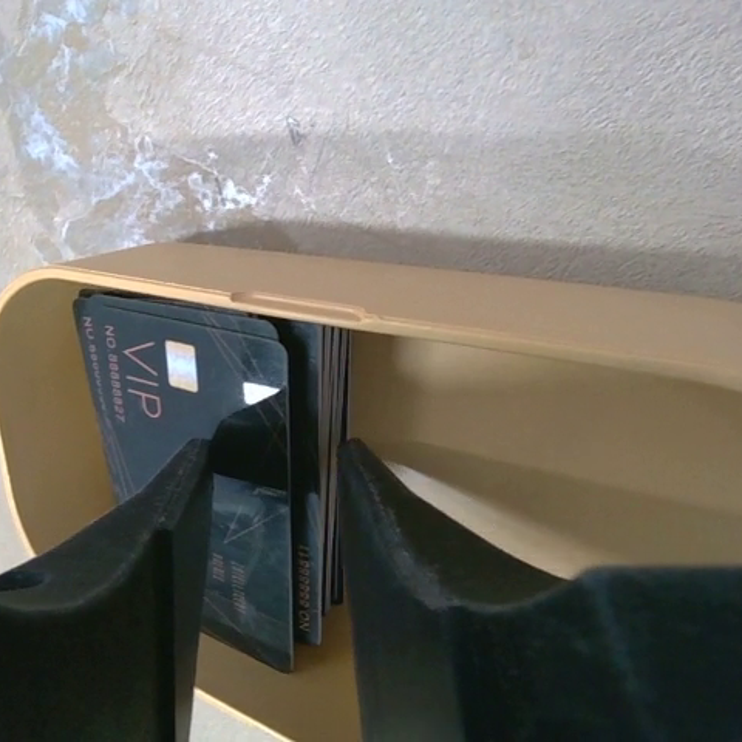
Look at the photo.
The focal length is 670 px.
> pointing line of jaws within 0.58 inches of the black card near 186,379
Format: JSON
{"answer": false}
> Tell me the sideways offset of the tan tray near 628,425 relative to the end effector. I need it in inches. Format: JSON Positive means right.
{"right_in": 2.6}
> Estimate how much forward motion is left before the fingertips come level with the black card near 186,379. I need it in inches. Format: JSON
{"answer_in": 0.2}
